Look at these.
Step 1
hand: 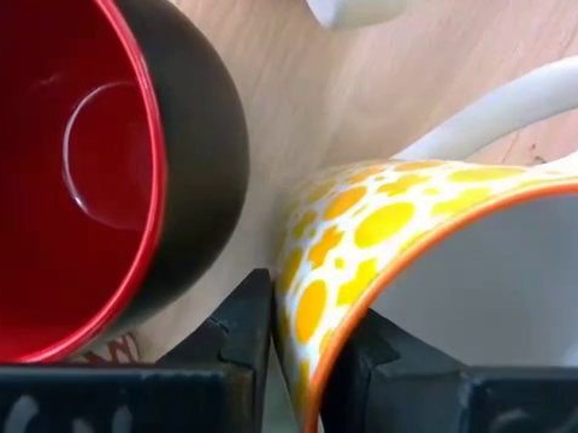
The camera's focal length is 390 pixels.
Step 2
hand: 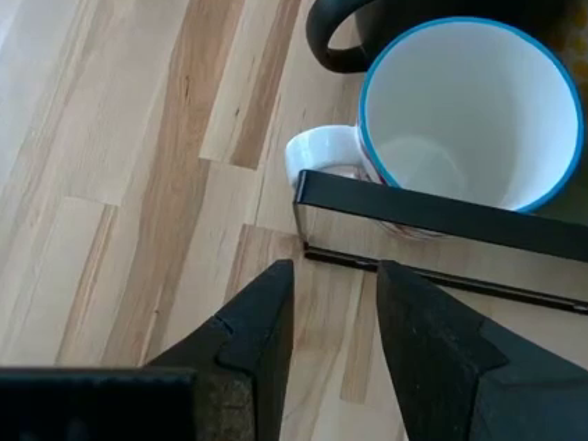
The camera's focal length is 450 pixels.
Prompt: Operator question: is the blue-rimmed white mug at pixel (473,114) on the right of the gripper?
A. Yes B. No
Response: A

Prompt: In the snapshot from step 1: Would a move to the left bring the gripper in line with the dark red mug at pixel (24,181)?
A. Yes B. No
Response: A

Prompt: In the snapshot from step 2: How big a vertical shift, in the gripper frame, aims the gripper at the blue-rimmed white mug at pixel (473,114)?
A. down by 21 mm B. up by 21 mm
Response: B

